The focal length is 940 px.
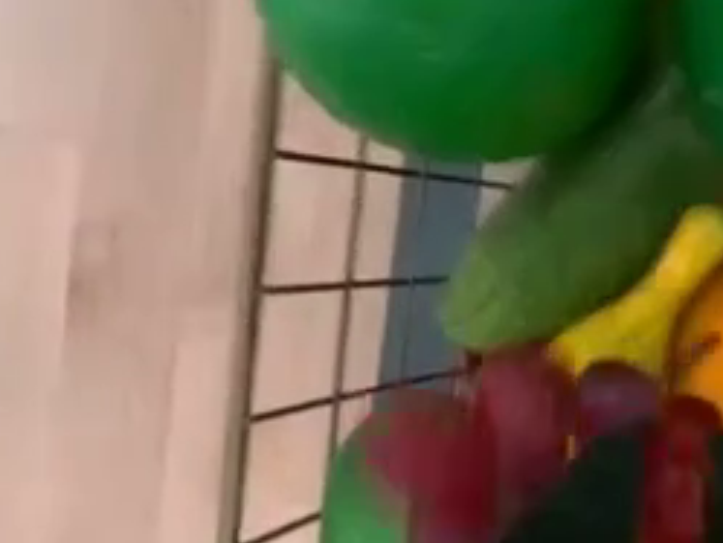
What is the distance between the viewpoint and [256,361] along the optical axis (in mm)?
348

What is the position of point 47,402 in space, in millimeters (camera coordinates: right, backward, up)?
(-113, -384, -50)

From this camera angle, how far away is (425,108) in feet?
0.546

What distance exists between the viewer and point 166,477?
365 mm

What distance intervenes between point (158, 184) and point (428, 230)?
102mm

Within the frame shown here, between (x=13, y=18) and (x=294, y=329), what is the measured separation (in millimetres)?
156

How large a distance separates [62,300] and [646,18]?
265 mm

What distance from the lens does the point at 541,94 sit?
169 mm

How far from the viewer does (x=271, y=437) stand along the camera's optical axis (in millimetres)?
347

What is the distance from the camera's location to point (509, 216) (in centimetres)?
20.8

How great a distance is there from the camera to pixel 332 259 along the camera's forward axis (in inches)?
13.18

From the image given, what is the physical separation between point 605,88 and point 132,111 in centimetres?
22.7

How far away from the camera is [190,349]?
1.176ft

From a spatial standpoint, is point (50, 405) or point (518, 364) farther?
point (50, 405)

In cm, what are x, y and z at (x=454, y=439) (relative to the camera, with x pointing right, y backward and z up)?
(1.5, -14.9, -2.7)

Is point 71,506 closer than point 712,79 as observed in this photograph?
No

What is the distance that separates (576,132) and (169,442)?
228 mm

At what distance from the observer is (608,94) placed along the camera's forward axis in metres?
0.179

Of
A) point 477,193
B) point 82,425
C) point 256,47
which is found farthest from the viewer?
point 82,425

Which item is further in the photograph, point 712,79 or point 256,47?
point 256,47

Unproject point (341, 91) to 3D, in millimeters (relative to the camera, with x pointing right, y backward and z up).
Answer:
(-3, -169, 31)

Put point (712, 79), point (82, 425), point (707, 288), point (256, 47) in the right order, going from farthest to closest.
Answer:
point (82, 425), point (256, 47), point (707, 288), point (712, 79)
